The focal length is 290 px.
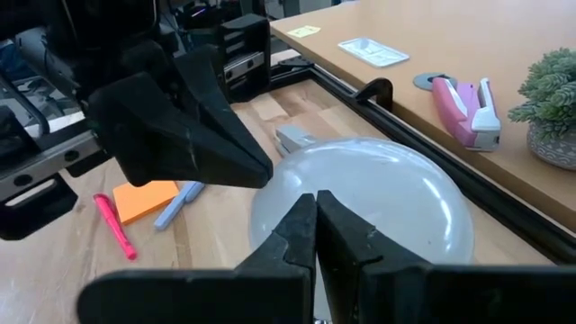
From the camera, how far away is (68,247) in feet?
1.122

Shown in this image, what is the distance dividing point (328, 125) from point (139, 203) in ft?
0.951

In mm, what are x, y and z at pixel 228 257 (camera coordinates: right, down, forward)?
(-59, 101, 304)

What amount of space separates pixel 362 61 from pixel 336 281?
63.1 cm

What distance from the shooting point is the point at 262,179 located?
5.20 inches

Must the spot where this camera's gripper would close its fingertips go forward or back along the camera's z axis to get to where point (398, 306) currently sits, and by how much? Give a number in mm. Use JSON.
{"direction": "back", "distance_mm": 65}

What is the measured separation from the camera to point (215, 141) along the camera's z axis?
13.5 cm

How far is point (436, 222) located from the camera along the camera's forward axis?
122 mm

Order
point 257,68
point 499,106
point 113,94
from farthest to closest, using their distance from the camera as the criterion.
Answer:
point 499,106 → point 257,68 → point 113,94

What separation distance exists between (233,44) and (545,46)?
0.683 metres

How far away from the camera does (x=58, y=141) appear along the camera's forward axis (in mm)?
140

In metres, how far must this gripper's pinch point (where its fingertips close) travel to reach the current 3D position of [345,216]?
0.027

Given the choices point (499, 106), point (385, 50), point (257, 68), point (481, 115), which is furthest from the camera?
point (385, 50)

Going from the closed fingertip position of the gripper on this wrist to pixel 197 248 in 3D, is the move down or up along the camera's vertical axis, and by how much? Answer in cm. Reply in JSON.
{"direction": "down", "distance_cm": 7.7}

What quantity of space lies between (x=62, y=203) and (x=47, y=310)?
216mm

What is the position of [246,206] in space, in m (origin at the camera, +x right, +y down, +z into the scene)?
(-0.047, 0.056, 0.355)

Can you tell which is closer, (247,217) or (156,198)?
(247,217)

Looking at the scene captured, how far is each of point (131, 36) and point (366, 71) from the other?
51.8 centimetres

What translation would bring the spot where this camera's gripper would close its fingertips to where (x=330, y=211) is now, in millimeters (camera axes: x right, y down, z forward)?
(3, -3, -22)

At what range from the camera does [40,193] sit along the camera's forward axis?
14.7 cm

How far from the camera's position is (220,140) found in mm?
136

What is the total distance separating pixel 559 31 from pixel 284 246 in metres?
0.859

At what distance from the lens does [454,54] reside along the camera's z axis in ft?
1.988

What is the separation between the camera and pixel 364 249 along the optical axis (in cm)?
6.4

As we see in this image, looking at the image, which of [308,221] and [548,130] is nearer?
[308,221]

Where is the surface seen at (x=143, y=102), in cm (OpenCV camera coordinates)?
(-6.6, -2.7, 13.6)

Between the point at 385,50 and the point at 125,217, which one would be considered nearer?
the point at 125,217
